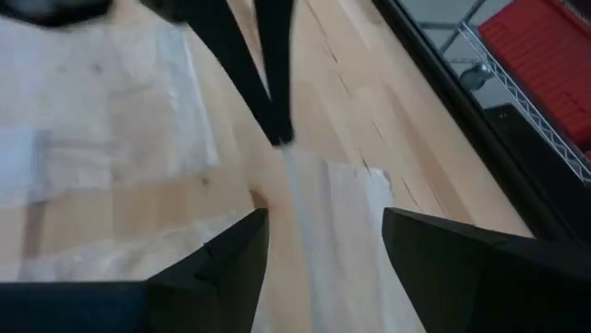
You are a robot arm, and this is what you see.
range to the point at <536, 113> - 953 mm
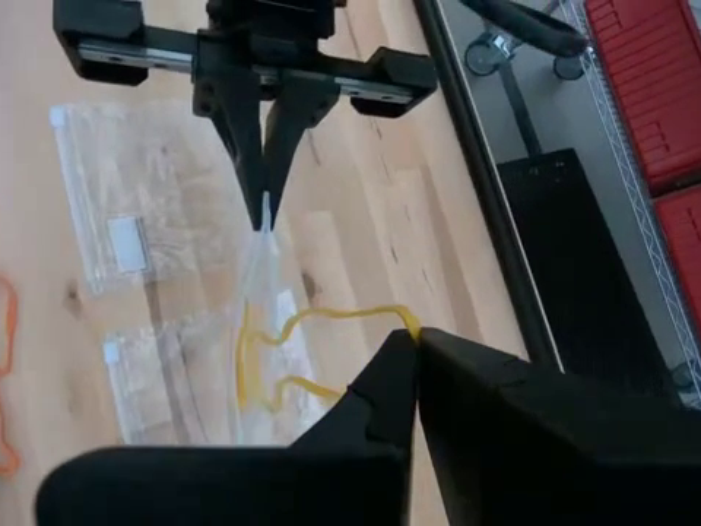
range to the point at <13, 89> - 386 mm
